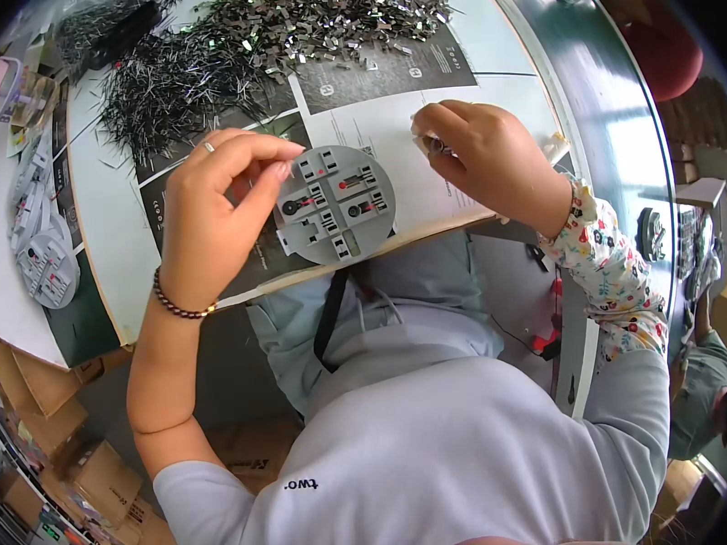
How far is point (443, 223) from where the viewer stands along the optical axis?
0.847 feet

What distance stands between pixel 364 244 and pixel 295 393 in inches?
11.60

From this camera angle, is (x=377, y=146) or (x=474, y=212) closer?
(x=377, y=146)

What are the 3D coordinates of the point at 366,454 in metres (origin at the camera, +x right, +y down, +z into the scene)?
(0.004, 0.126, 0.164)

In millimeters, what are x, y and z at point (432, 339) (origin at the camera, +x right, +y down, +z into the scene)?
(91, 87, 350)

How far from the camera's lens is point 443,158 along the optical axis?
0.637 feet

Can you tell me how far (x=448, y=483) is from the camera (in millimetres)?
135

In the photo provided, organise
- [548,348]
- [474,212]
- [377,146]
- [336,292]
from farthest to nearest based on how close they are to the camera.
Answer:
1. [548,348]
2. [336,292]
3. [474,212]
4. [377,146]

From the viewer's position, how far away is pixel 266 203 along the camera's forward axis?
0.550 ft

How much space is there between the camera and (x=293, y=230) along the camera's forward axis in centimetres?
23.0

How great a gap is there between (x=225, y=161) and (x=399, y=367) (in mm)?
279

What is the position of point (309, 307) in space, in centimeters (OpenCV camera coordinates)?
(-7.8, 5.1, 39.6)

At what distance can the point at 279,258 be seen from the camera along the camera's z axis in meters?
0.25

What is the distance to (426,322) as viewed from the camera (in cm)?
37.1

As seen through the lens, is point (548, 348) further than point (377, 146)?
Yes

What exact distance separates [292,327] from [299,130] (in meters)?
0.28

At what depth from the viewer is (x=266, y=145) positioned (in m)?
0.15

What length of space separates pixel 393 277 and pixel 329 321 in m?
0.12

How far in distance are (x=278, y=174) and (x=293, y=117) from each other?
92 millimetres

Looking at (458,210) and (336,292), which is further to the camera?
(336,292)

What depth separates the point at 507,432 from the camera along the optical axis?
0.15 m

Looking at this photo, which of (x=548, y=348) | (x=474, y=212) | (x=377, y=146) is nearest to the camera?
(x=377, y=146)

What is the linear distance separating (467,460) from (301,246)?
21.0cm
